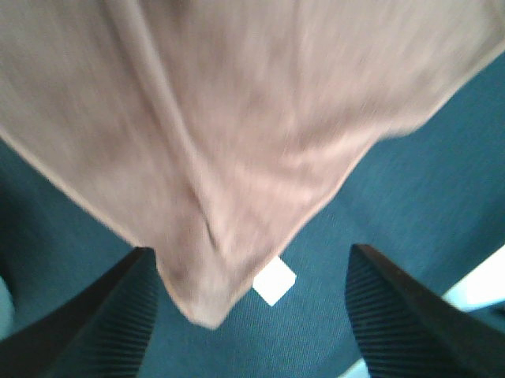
The move that takes the tool tip to the small white tag seen at (276, 279), in its own frame, is 0.9 in to the right, 4.7 in down and 6.2 in forward.
